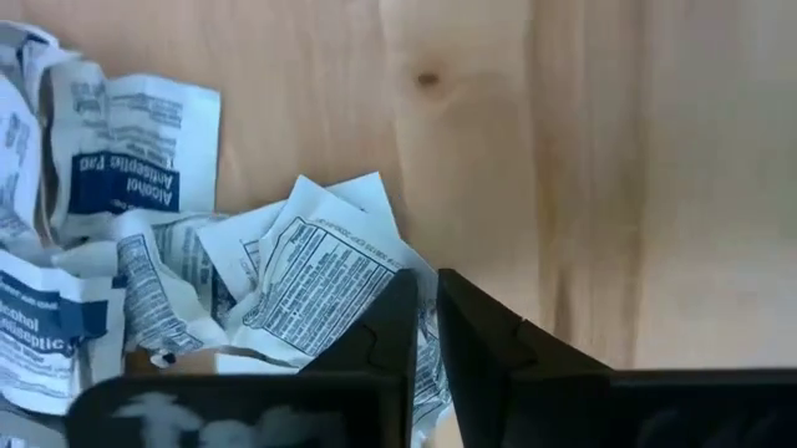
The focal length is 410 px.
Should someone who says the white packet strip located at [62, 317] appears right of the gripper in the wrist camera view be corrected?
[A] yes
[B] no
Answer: [A]
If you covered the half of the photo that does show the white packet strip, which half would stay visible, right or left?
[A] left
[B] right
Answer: [B]
